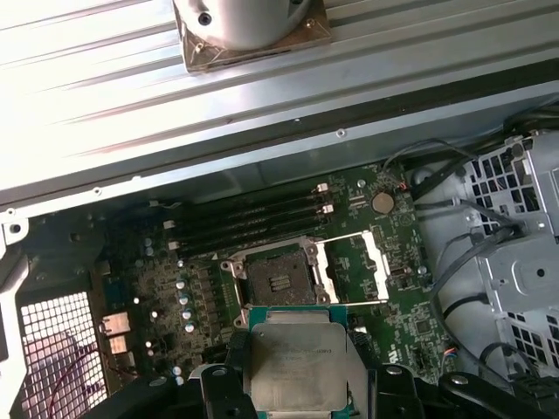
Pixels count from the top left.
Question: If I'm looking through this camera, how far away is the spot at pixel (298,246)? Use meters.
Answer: About 0.331 m from the camera.

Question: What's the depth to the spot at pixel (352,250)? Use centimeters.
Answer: The camera is 33.2 cm from the spot at pixel (352,250).

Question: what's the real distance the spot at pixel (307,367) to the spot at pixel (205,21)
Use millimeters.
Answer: About 334 mm.

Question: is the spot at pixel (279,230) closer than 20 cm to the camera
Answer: No.

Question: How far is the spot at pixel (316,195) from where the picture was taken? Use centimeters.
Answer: Somewhere near 32.9 cm.

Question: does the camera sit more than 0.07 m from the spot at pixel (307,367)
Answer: Yes.

